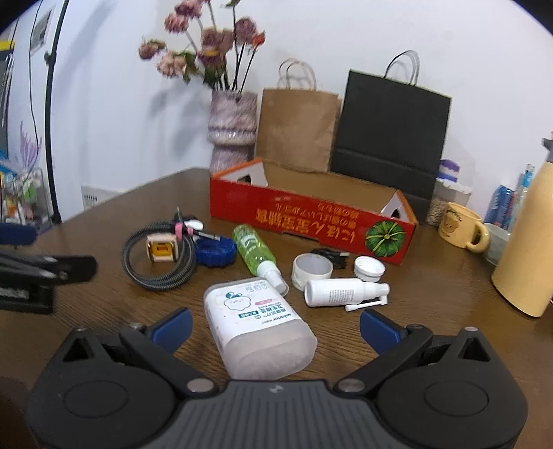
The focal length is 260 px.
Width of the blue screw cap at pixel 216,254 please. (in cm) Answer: Roughly 5 centimetres.
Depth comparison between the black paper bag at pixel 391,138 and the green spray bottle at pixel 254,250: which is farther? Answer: The black paper bag.
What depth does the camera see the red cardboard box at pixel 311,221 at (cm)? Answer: Roughly 38 centimetres.
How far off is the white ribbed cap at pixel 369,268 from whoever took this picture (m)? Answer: Roughly 0.32 metres.
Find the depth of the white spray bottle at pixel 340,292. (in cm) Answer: Roughly 26 centimetres.
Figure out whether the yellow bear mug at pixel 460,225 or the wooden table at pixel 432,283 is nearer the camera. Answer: The wooden table.
